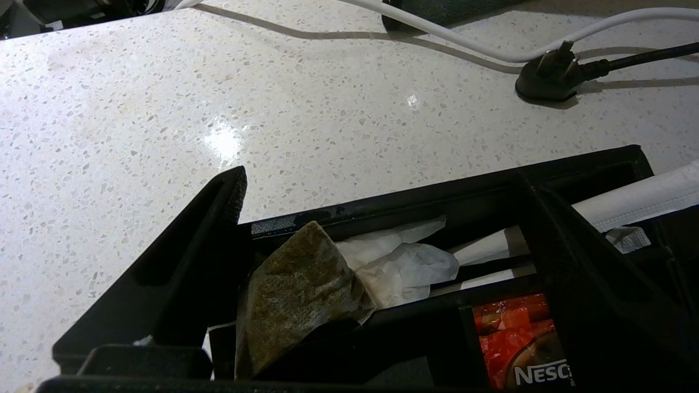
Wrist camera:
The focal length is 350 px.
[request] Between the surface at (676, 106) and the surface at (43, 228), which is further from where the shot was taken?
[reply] The surface at (676, 106).
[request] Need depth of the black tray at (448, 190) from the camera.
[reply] 4.7 in.
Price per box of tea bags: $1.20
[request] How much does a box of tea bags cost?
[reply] $1.20
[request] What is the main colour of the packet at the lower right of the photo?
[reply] Mostly red
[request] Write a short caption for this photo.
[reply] A black organiser on a speckled counter holds a brown tea bag, white paper items and a coffee packet.
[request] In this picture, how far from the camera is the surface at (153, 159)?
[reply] 8.8 in.
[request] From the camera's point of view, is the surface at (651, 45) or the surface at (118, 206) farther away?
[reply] The surface at (651, 45).
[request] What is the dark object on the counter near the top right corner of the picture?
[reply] It is an electrical plug with a cord attached.
